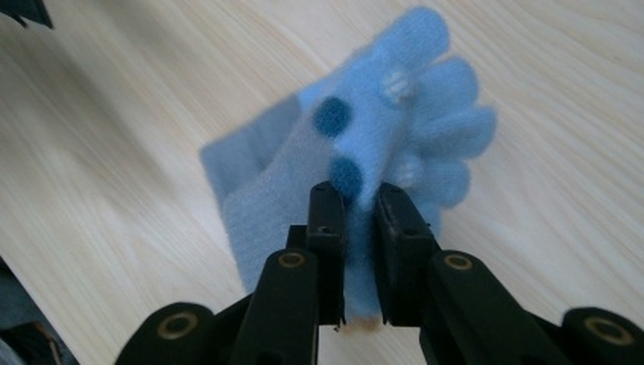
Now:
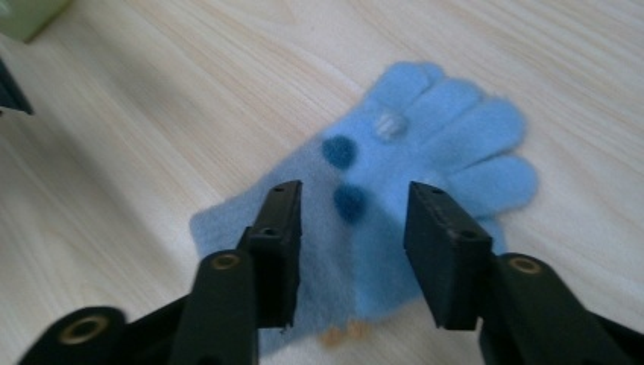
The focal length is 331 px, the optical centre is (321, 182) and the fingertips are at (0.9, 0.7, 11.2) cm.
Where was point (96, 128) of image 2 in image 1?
[98, 60]
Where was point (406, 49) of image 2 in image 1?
[361, 36]
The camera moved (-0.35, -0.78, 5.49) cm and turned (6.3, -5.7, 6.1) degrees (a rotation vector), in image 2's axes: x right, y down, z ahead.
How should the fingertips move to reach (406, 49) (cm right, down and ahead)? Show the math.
Same point in image 1: (361, 36)
Lens distortion: small
With the camera's turn undone = (361, 36) rotated by (-6.3, 5.7, -6.1) degrees = (379, 71)
Parallax in x = 379 − 406 = -27 px
Pixels from centre = 379 − 321 = 58 px
Depth = (focal length × move right − pixels from centre × move ahead) / parallax = (331 × (-0.35) − 58 × 5.49) / (-27) = (-115.85 − 318.42) / (-27) = -434.27 / (-27) = 16.1 cm
Right of the camera = (x − centre x) × depth / focal length = (406 − 321) × 16.1 / 331 = 4.1 cm
Down from the camera = (y − centre y) × depth / focal length = (49 − 182) × 16.1 / 331 = -6.5 cm
From the fingertips = (right, down, depth) − fingertips = (4.1, -6.5, 16.1) − (0.9, 0.7, 11.2) = (3.2, -7.2, 4.9) cm
Is that point where the fingertips would close? no
